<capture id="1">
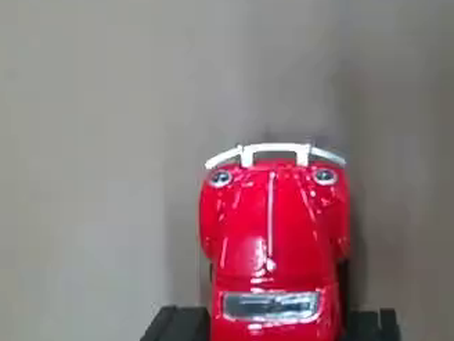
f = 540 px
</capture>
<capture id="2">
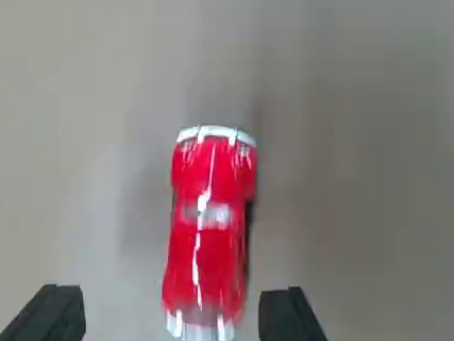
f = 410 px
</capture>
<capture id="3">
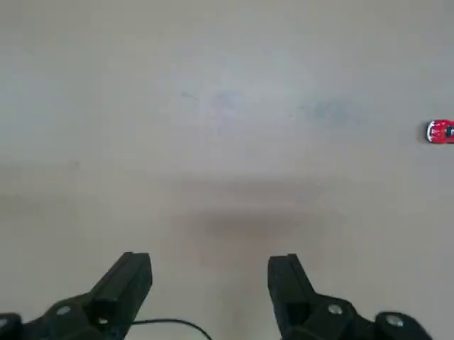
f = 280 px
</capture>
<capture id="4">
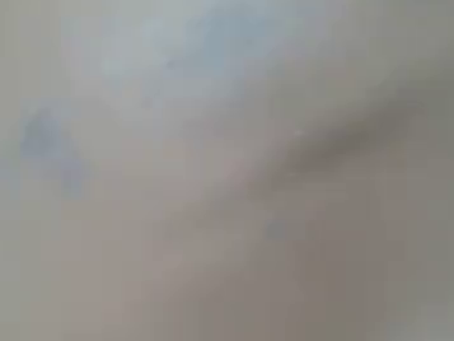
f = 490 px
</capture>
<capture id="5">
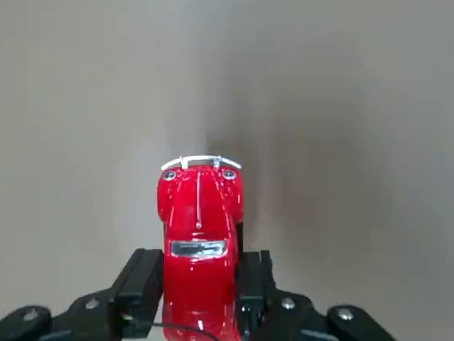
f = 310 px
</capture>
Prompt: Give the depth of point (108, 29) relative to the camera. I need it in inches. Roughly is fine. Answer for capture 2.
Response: 9 in.

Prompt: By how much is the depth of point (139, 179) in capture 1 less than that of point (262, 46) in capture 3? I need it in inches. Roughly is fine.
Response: 14 in.

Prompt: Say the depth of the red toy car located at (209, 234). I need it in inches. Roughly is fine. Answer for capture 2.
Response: 8 in.

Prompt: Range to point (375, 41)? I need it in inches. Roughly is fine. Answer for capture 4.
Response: 18 in.

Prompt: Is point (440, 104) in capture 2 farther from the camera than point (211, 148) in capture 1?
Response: Yes.

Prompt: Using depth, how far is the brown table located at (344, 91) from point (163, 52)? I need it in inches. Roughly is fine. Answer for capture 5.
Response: 6 in.

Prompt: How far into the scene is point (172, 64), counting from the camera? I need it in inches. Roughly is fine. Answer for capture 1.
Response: 8 in.

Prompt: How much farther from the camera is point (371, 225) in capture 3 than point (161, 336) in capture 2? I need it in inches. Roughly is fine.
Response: 13 in.

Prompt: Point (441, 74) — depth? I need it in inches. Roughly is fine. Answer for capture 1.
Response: 7 in.

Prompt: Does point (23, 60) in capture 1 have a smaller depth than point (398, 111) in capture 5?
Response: Yes.

